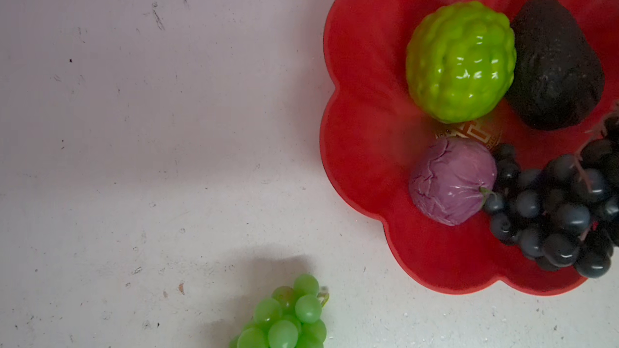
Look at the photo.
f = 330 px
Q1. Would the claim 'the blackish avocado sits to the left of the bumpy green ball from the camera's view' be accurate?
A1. no

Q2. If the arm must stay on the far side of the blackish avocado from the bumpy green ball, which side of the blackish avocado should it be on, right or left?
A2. right

